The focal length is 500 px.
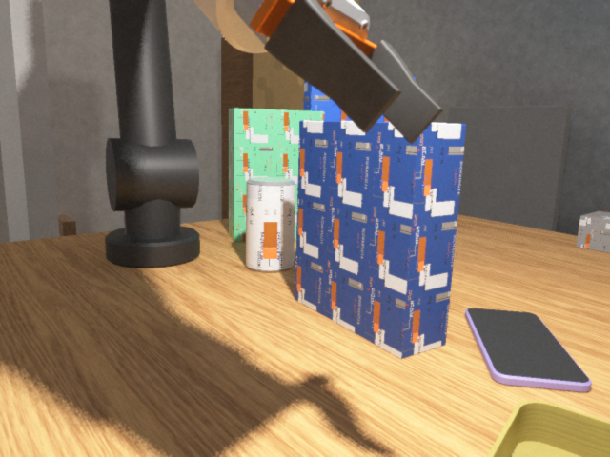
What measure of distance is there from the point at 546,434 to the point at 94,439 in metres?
0.28

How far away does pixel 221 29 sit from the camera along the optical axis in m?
0.25

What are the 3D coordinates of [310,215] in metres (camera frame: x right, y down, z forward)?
(0.006, -0.014, 0.520)

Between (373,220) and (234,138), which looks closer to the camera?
(373,220)

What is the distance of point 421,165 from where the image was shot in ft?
1.29

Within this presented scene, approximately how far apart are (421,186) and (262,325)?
0.682ft

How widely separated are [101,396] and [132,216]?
364 millimetres

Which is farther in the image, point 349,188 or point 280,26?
point 349,188

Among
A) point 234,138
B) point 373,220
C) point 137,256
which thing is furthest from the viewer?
point 234,138

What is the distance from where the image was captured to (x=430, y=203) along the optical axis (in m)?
0.41

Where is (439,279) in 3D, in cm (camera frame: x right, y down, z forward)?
(11.8, 4.5, 43.2)

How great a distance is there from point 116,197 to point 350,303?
13.82 inches

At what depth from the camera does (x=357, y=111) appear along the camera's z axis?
0.20m

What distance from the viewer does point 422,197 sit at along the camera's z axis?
0.40 metres

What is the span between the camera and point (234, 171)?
79.9 cm

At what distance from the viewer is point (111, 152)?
647 mm

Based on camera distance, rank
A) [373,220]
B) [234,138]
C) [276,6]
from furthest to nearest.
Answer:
[234,138] > [373,220] > [276,6]

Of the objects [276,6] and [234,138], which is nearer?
[276,6]

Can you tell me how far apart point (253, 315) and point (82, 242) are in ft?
1.38

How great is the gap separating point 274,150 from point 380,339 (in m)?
0.45

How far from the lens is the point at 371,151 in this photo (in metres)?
0.43

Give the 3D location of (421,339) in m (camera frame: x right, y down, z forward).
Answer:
(0.102, 0.097, 0.434)

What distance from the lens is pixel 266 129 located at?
31.53 inches
